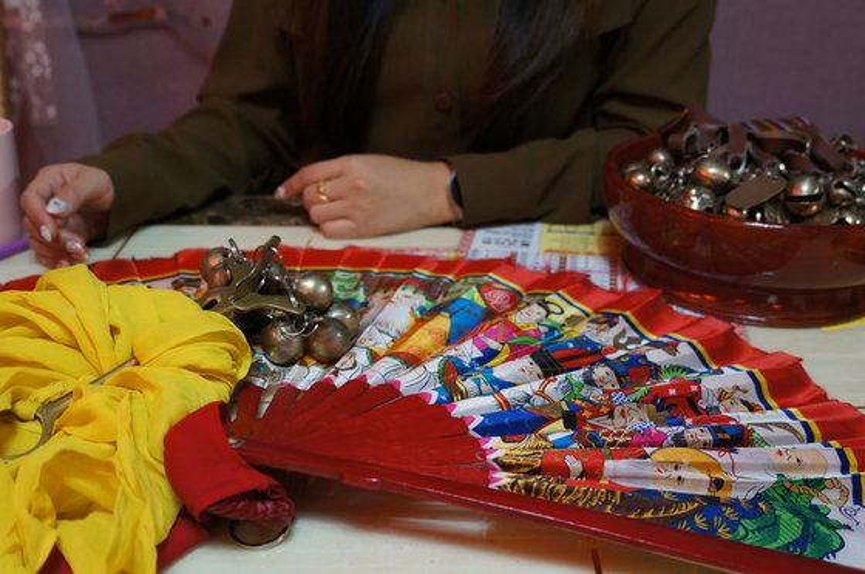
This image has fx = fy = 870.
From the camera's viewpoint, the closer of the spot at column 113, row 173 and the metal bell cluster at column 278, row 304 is the metal bell cluster at column 278, row 304.
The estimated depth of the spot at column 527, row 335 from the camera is 67 cm.
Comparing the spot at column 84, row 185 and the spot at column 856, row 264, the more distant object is the spot at column 84, row 185.
